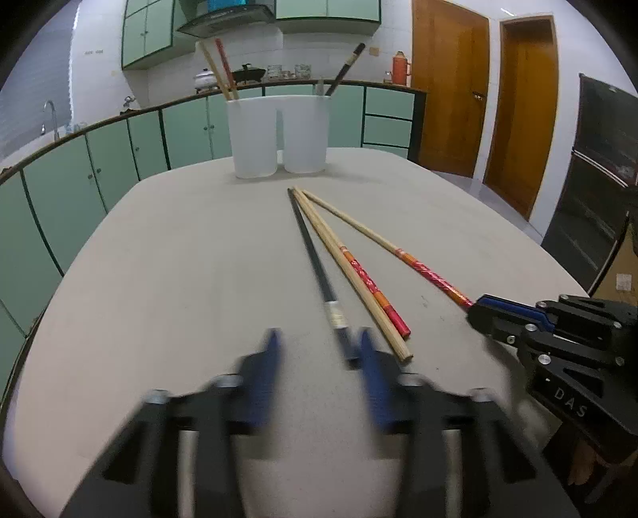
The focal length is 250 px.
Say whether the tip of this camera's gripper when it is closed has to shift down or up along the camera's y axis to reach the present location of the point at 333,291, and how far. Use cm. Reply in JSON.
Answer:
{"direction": "up", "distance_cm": 2.2}

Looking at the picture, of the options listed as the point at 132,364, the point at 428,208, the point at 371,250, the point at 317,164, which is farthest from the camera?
the point at 317,164

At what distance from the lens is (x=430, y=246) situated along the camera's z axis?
20.4cm

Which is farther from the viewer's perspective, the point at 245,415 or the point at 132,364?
the point at 132,364

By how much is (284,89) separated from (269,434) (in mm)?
1909

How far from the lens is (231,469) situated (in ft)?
0.135

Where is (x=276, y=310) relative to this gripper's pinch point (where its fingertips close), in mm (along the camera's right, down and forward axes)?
(-26, -11, 17)

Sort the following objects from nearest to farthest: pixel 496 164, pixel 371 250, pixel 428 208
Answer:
pixel 371 250
pixel 428 208
pixel 496 164

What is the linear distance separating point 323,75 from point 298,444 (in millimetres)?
2445

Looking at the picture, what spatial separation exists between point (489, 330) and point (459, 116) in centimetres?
267.0

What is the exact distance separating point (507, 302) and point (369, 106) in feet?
5.967

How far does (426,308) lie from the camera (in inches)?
5.87

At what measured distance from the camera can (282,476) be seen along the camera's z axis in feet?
0.246

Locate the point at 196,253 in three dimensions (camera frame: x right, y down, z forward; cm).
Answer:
(-10.6, -1.5, 19.1)

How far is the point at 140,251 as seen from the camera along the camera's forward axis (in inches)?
7.66

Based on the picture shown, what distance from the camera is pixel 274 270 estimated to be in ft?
0.577

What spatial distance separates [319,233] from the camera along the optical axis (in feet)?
0.697

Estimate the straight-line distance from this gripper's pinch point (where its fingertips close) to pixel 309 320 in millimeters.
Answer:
14

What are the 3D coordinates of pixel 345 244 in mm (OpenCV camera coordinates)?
(22, -22, 202)

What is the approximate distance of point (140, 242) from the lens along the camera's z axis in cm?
20.7

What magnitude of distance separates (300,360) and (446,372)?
80mm

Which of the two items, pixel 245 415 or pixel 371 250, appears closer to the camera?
pixel 245 415

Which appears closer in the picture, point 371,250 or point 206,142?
point 371,250

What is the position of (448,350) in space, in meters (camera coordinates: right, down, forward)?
(0.076, 0.046, 0.124)

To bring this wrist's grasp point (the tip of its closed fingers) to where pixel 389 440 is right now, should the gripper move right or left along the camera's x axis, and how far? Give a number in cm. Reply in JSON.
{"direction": "right", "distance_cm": 3.2}

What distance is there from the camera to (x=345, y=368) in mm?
118

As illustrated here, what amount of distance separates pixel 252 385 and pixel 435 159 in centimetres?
270.9
